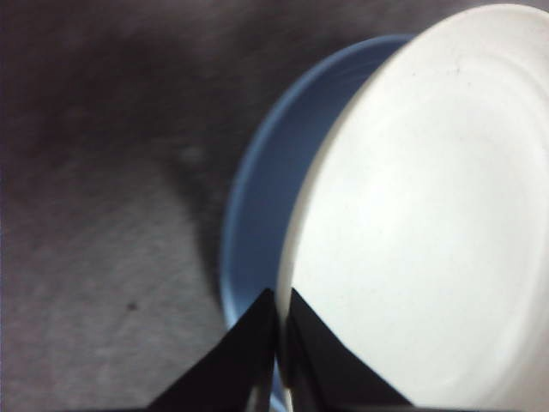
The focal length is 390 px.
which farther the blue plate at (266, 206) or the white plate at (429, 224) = The blue plate.
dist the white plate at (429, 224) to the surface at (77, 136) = 138 mm.
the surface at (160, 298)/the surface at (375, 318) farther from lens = The surface at (160, 298).
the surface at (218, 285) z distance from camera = 181 mm.
